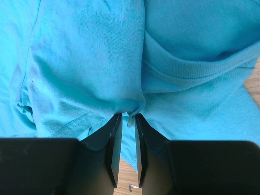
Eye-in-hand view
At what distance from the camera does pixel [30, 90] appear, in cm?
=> 15.6 centimetres
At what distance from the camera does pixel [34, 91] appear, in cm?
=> 15.5 centimetres
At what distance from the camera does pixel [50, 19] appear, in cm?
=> 13.2 centimetres
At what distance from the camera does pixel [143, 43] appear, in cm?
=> 11.4 centimetres
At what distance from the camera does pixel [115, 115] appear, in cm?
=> 13.4 centimetres
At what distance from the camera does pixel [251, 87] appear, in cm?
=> 11.2 centimetres
